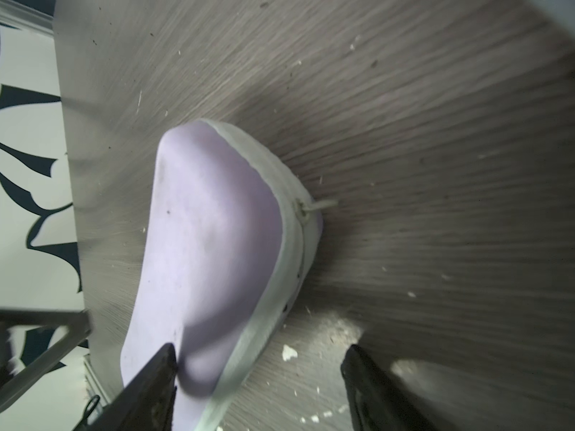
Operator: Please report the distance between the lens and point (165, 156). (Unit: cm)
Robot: From the lens, point (165, 156) is about 9.5 cm away.
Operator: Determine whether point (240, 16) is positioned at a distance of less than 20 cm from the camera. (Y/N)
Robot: Y.
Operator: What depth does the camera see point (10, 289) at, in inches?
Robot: The z-distance from the camera to point (10, 289) is 18.0 in.
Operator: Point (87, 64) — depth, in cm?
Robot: The camera sees point (87, 64) at a depth of 34.3 cm.
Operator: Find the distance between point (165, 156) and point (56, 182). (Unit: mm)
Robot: The estimated distance from point (56, 182) to point (165, 156) is 654 mm.
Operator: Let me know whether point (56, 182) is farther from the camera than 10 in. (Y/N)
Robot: Y.
